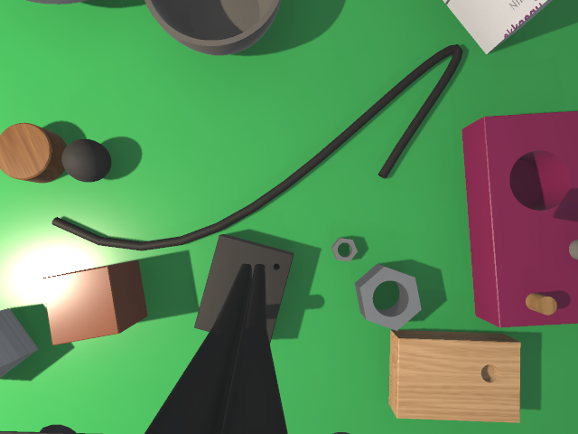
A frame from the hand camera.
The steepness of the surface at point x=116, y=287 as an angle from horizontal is 88°.
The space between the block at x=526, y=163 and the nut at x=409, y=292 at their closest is 4.7 cm.
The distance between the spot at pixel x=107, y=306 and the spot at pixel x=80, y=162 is 9.8 cm.
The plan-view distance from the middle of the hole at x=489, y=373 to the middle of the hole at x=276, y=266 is 16.2 cm.
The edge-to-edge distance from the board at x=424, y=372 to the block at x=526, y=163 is 1.2 cm.
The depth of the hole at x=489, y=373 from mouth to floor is 0.5 cm.
